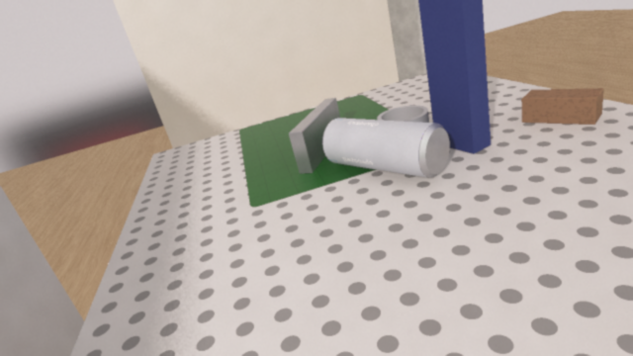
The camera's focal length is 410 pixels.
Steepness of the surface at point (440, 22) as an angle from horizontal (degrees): 90 deg
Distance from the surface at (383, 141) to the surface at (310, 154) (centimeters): 10 centimeters
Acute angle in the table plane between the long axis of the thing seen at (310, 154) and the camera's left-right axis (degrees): 70 deg
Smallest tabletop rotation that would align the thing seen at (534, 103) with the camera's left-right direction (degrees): 42 deg
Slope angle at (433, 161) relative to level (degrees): 90 deg
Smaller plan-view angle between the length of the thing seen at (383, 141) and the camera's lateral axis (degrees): 44 deg
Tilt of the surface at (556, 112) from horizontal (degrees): 90 deg
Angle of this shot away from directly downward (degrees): 66 deg
